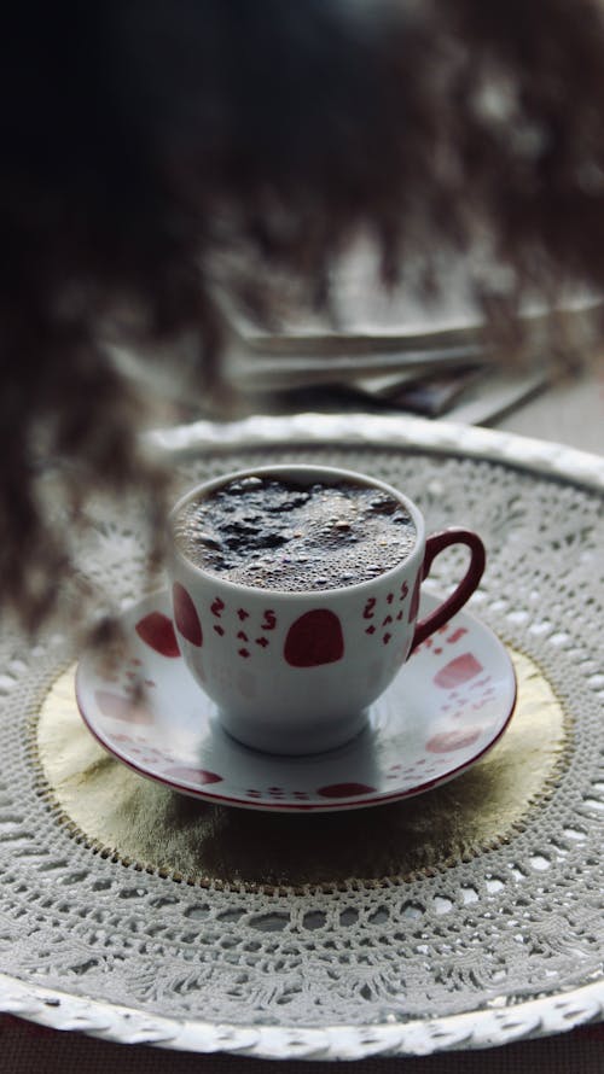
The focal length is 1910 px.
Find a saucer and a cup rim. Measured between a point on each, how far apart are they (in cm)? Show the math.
Saucer: pixel (334, 780), depth ≈ 52.7 cm
Cup rim: pixel (295, 472), depth ≈ 57.3 cm
Offset in the image plane ≈ 8.7 cm
Depth offset = 57.3 − 52.7 = 4.6 cm
Total distance = √(offset in the image plane² + depth offset²) = √(8.7² + 4.6²) = 9.8 cm
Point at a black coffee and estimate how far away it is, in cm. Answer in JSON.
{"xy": [295, 532], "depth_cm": 54.4}
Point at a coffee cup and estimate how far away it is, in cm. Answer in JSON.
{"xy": [303, 597], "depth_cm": 51.1}
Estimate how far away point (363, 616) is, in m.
0.521
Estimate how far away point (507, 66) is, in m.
0.313
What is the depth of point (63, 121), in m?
0.312
